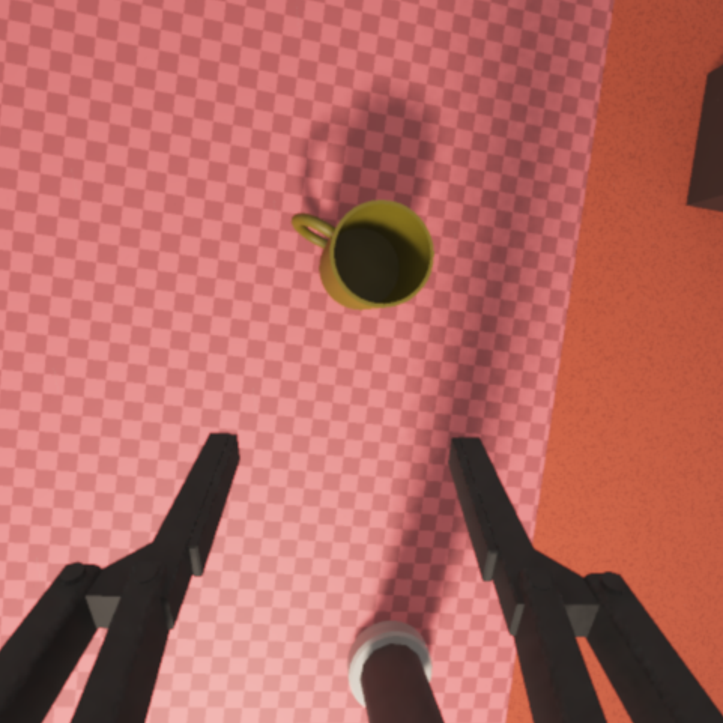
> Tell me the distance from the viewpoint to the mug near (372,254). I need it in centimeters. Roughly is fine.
46
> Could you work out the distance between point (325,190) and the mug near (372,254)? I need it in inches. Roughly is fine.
3
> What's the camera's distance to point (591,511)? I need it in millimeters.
1547
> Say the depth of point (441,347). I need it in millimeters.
489
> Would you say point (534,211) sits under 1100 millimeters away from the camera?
yes
